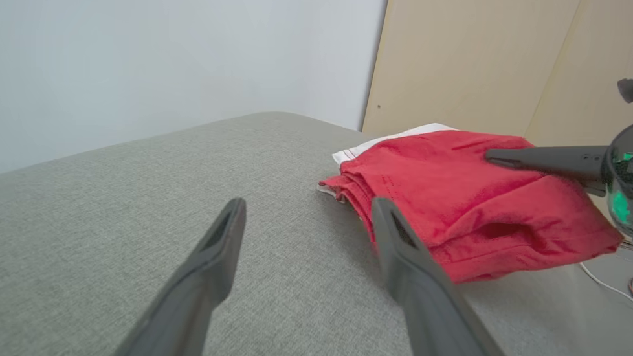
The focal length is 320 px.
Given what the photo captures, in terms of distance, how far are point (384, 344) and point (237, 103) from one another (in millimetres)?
612

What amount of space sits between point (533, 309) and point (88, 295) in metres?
0.26

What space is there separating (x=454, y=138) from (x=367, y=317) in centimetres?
17.0

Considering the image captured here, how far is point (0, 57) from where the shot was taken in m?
0.34

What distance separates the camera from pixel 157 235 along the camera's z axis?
0.19 metres

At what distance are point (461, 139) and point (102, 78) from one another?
0.49m

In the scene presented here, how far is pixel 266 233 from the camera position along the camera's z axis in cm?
21.1

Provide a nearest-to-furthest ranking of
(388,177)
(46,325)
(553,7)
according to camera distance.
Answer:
(46,325), (388,177), (553,7)

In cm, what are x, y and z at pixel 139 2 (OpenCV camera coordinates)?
(-26.7, -26.6, 45.5)

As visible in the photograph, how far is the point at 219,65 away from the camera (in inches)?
24.12

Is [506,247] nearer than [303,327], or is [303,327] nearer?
[303,327]

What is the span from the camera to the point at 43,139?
0.41 metres

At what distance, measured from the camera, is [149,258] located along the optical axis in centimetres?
16.9

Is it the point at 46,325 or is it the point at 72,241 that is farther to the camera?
the point at 72,241

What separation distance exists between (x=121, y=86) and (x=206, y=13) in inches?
7.98

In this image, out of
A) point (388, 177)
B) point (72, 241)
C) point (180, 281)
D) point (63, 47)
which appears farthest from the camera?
point (63, 47)

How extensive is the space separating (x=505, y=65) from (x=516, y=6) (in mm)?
145

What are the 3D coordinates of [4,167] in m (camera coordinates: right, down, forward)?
(-0.408, -0.013, 0.382)

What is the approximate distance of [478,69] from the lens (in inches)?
34.62

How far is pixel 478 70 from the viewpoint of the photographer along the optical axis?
0.88m

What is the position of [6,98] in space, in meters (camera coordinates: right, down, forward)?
(-0.384, -0.098, 0.360)

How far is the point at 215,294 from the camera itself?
0.247ft

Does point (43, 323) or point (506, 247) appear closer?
point (43, 323)
